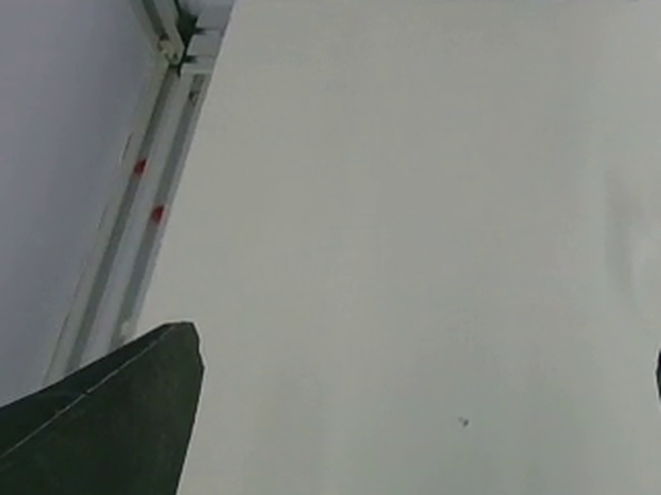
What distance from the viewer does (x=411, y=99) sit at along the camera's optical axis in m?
0.53

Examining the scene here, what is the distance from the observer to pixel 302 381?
0.43 meters

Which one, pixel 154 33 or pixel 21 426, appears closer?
pixel 21 426

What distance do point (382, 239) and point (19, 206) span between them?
212 mm

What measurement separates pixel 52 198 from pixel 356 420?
244 millimetres

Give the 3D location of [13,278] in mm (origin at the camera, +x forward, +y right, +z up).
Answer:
(483, -181, -18)

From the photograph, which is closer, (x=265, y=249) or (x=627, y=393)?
(x=627, y=393)

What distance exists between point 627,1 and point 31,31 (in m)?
0.39

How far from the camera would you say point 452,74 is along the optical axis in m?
0.54

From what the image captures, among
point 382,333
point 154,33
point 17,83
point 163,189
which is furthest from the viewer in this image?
point 154,33

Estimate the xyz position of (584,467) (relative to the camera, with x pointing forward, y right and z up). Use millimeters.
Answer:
(381, 124, -108)

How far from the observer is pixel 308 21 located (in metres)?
0.59

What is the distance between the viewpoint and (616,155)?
48.0cm

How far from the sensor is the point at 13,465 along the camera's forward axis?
0.09 m

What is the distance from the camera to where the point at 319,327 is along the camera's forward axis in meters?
0.45

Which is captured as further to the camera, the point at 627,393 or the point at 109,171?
the point at 109,171

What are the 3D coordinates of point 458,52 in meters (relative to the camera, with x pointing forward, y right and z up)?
(0.549, 0.089, 0.135)

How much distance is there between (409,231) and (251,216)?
9.8 cm

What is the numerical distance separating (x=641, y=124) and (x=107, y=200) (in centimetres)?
35.9

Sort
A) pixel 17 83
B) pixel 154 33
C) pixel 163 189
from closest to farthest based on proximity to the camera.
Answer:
pixel 17 83, pixel 163 189, pixel 154 33

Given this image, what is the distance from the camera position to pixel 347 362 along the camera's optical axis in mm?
435

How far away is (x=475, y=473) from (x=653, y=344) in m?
0.12

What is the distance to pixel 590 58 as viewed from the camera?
526 mm
